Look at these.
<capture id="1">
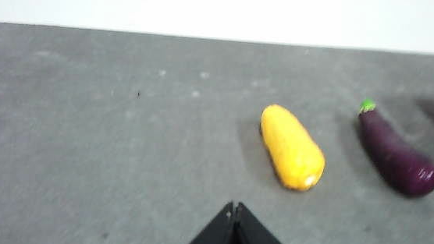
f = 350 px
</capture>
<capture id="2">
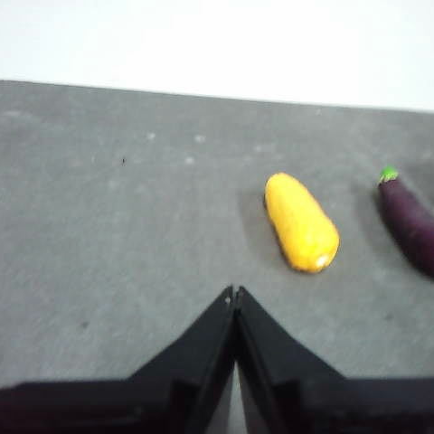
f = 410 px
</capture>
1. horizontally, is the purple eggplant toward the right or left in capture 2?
right
